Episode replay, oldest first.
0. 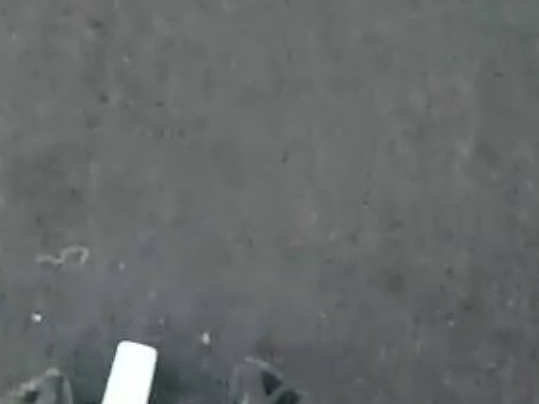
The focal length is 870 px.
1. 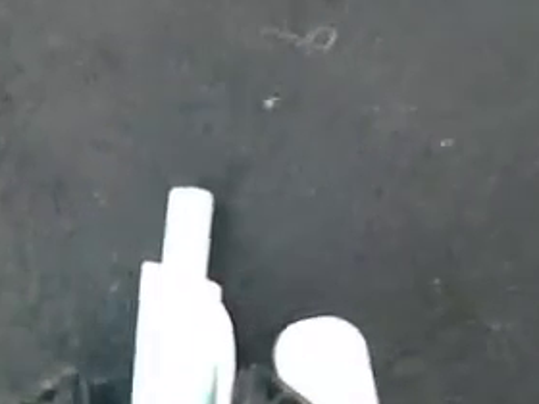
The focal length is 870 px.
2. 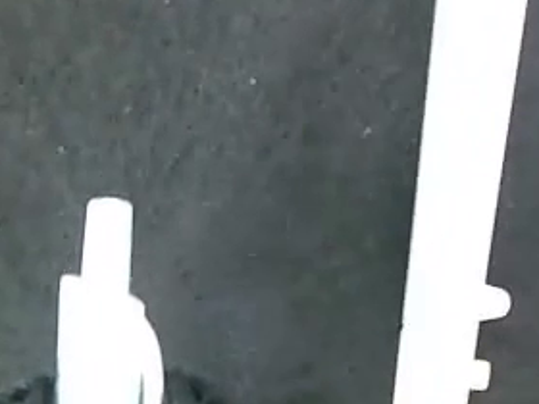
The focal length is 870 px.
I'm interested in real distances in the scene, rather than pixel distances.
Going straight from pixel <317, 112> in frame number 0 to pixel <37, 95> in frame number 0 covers 46 millimetres.
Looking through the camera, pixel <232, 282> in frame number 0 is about 141 millimetres away.
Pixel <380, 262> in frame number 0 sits 145 millimetres from the camera.
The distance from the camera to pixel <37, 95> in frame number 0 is 140 millimetres.
